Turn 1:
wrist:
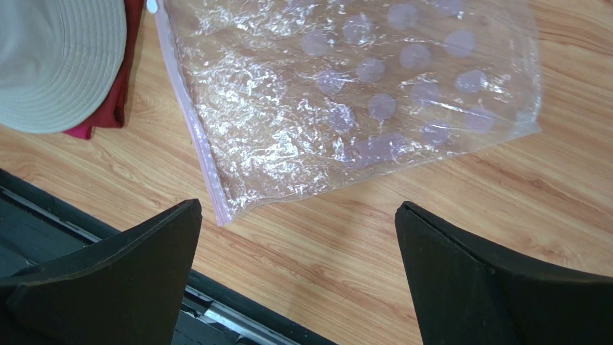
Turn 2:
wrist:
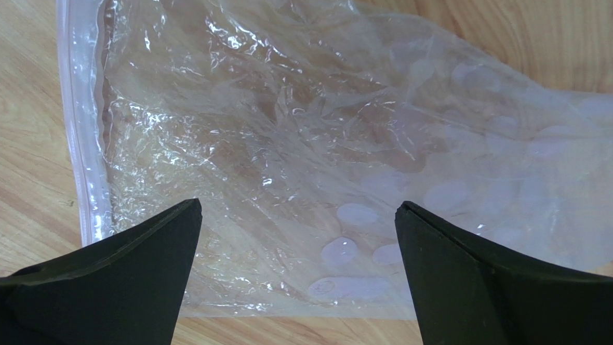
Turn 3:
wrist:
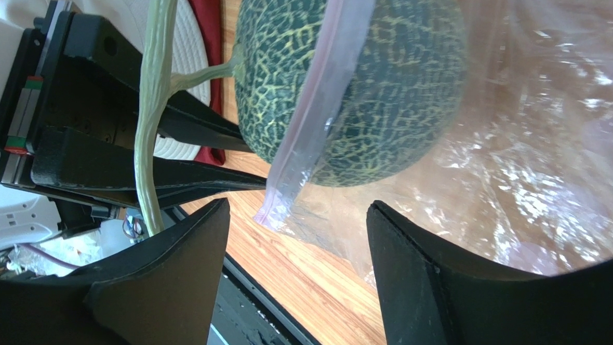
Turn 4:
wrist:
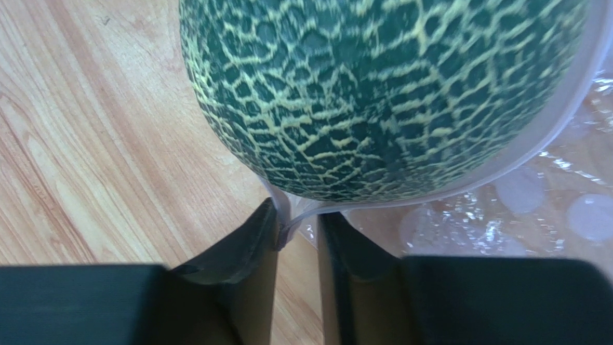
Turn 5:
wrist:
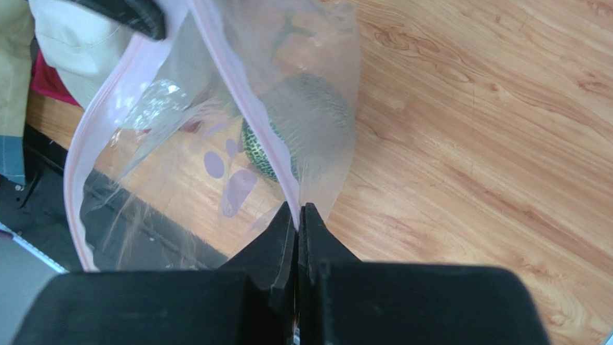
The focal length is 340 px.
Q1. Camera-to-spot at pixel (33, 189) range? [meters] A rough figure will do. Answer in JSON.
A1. {"value_m": 0.50}

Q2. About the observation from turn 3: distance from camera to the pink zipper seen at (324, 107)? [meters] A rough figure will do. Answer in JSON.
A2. {"value_m": 0.13}

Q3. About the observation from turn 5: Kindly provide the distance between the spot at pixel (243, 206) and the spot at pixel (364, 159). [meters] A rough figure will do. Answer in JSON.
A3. {"value_m": 0.18}

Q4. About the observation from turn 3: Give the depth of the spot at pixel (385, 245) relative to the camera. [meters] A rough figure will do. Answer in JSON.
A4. {"value_m": 0.12}

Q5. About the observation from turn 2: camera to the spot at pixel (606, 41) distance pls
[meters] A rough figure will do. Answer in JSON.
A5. {"value_m": 0.19}

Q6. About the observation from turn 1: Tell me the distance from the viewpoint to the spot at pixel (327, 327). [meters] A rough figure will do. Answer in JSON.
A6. {"value_m": 0.39}

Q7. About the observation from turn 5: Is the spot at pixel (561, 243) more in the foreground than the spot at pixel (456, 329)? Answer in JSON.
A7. {"value": false}

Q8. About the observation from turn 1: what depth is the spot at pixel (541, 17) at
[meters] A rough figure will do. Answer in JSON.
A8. {"value_m": 0.30}

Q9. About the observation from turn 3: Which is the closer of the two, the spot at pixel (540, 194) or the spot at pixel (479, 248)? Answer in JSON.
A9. {"value": "spot at pixel (540, 194)"}

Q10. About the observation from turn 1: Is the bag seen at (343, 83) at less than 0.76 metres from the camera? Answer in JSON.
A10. {"value": true}

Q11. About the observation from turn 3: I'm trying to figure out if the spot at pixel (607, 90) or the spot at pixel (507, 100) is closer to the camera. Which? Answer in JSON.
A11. {"value": "spot at pixel (607, 90)"}

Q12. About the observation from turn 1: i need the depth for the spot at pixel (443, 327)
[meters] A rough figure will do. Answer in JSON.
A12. {"value_m": 0.10}

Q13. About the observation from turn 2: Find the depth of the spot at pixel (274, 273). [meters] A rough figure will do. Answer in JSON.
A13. {"value_m": 0.25}

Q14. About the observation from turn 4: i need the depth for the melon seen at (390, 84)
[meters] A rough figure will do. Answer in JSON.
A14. {"value_m": 0.06}

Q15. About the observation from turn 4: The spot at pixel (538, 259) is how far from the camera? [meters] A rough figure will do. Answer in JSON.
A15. {"value_m": 0.03}

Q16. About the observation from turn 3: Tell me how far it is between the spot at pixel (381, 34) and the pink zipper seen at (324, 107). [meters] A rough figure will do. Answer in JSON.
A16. {"value_m": 0.03}

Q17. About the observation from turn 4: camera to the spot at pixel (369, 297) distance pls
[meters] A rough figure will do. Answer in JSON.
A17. {"value_m": 0.05}

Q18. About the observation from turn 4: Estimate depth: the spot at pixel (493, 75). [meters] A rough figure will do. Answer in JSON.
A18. {"value_m": 0.06}

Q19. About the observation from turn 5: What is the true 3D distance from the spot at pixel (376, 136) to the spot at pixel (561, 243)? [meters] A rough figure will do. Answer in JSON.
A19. {"value_m": 0.26}

